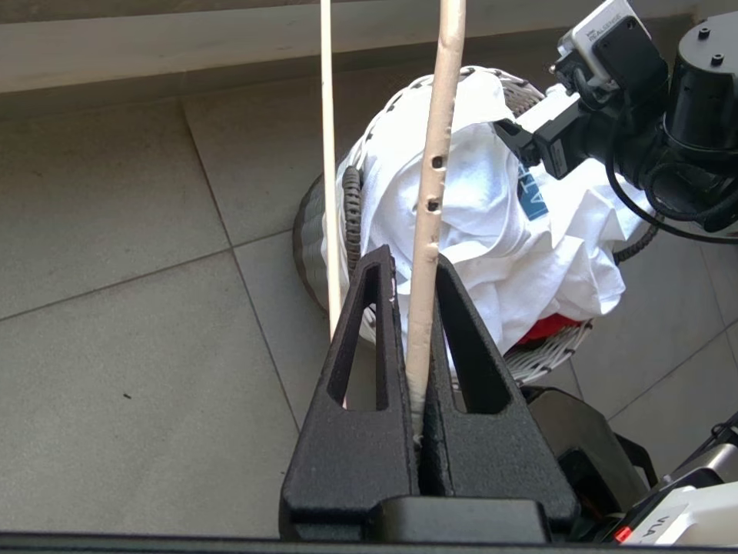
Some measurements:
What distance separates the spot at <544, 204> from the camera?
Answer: About 19.8 inches.
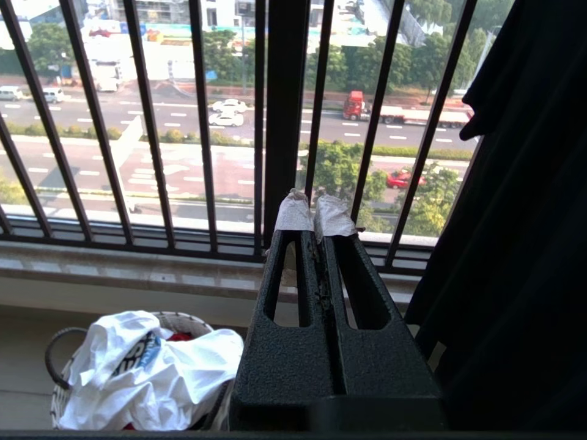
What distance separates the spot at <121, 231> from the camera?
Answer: About 46.2 inches.
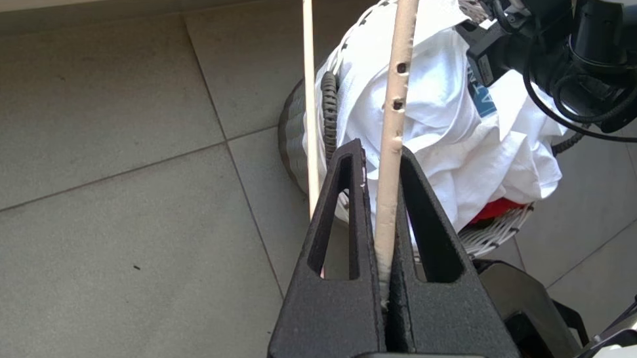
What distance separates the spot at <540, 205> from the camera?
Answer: About 42.7 inches.
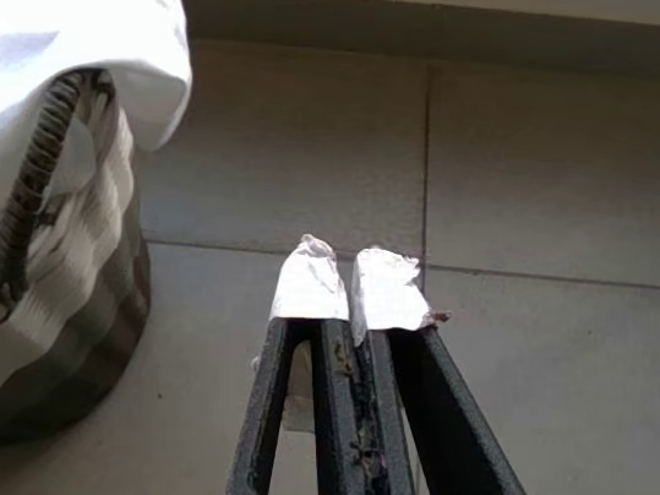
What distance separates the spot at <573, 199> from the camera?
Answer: About 30.7 inches.
